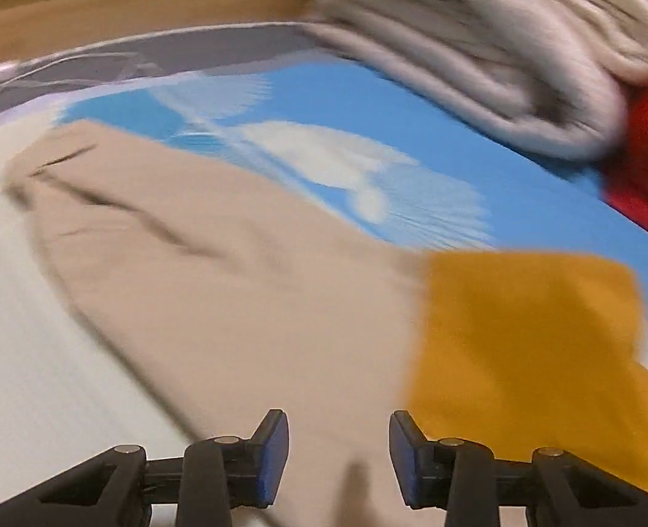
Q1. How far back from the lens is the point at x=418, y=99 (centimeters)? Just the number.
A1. 61.8

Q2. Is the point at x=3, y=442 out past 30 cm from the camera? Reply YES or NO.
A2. NO.

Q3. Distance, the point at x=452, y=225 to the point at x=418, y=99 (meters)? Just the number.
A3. 0.318

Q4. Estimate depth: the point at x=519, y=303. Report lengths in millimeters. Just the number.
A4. 233

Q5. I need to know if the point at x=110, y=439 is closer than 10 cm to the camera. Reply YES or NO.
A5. NO.

